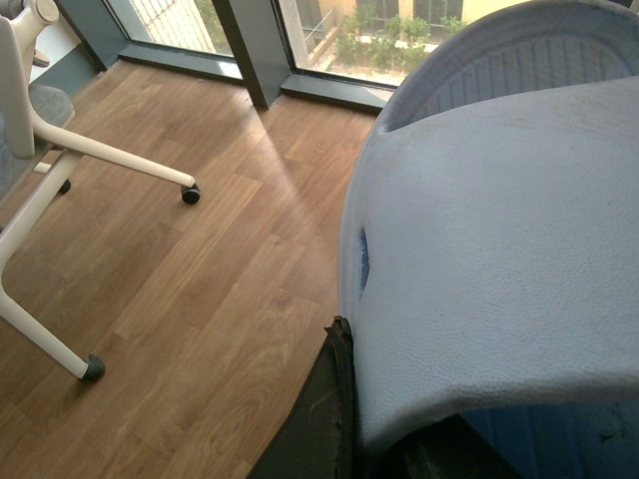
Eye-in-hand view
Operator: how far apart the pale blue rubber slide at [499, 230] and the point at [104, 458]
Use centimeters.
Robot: roughly 91.5 cm
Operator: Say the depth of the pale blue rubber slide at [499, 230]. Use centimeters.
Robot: Estimated at 6.7 cm.
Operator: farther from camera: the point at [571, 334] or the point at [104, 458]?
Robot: That would be the point at [104, 458].
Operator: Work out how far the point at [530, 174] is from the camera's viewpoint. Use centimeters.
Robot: Around 7.2 cm.
